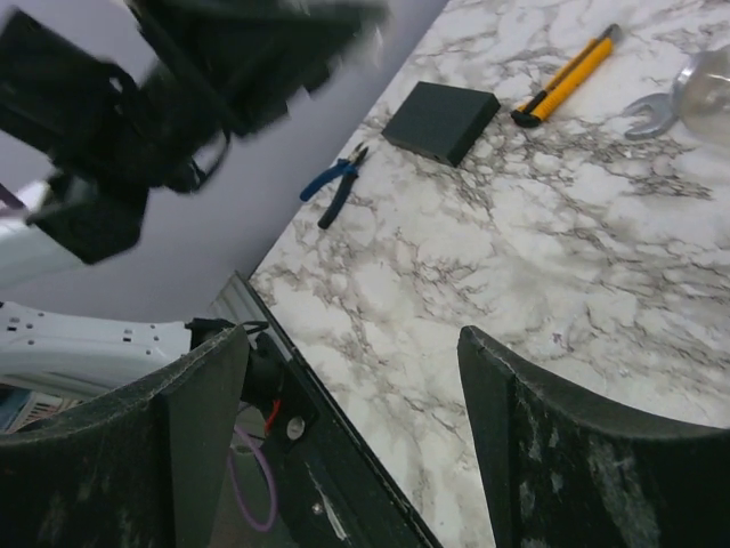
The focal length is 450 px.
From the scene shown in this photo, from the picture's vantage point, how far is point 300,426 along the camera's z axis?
0.557 metres

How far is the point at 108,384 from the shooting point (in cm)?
49.3

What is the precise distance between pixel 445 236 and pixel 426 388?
18.5cm

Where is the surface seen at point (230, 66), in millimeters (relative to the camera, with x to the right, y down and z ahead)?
(-72, -111, 234)

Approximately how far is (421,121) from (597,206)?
289mm

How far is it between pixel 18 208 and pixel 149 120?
132 millimetres

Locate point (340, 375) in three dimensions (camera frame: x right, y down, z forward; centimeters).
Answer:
(-3.5, 12.2, 55.9)

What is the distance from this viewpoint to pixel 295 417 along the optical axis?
0.569m

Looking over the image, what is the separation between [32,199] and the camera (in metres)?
0.326

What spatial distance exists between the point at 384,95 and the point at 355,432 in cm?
55.8

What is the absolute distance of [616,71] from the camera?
485 mm

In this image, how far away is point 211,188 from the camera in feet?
2.455

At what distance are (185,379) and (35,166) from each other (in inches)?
26.80

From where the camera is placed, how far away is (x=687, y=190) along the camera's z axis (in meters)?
0.385

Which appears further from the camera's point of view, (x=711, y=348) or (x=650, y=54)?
(x=650, y=54)

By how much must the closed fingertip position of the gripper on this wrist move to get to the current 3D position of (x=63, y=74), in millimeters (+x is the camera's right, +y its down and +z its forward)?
(-178, -141, 117)

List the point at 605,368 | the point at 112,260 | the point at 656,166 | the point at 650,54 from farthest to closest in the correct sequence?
the point at 112,260 → the point at 650,54 → the point at 656,166 → the point at 605,368

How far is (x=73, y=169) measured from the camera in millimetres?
308

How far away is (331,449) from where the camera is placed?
0.517m

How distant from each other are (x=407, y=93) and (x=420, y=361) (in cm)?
46.0

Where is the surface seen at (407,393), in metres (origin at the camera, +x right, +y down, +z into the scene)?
(0.042, 0.125, 0.483)

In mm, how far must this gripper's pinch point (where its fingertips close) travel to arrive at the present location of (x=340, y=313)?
462

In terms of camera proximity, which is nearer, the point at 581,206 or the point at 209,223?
the point at 581,206

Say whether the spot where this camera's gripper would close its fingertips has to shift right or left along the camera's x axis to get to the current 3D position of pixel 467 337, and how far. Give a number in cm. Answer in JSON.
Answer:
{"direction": "right", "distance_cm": 3.6}

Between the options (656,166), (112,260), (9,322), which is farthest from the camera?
(112,260)

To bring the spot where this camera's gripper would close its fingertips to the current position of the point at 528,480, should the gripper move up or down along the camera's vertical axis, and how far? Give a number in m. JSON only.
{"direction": "down", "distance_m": 0.019}

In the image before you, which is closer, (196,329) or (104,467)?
(104,467)
